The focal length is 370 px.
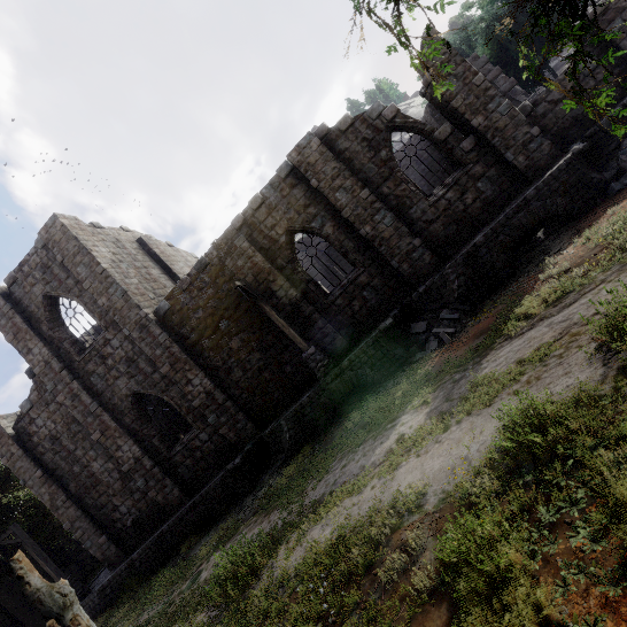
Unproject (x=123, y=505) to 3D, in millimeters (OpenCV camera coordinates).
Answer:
(-8928, 8998, 17303)

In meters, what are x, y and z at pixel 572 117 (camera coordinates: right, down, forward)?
(8.97, -6.81, 12.74)

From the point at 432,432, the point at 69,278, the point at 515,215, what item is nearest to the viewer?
the point at 432,432

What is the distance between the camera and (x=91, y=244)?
52.5 ft

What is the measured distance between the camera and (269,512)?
1061cm

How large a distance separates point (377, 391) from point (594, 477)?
848cm

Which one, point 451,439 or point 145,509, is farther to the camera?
point 145,509

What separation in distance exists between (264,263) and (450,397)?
8980 mm

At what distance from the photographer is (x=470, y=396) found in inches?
296

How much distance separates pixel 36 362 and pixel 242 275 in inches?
416

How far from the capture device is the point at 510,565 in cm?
400

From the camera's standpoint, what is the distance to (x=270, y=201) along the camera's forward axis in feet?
47.6

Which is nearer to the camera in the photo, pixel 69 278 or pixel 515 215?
pixel 515 215

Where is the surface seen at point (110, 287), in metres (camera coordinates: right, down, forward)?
(-8.69, -1.12, 15.58)

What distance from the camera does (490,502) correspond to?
4989 millimetres

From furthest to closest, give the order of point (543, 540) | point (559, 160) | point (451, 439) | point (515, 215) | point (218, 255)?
1. point (218, 255)
2. point (559, 160)
3. point (515, 215)
4. point (451, 439)
5. point (543, 540)

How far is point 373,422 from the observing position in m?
9.89

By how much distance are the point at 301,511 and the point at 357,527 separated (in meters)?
2.78

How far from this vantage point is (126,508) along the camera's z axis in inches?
681

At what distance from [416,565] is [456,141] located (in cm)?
1327

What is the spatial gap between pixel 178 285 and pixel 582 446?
14.3 meters

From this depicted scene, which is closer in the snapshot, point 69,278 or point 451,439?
point 451,439

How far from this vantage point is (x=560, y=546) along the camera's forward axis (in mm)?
3900
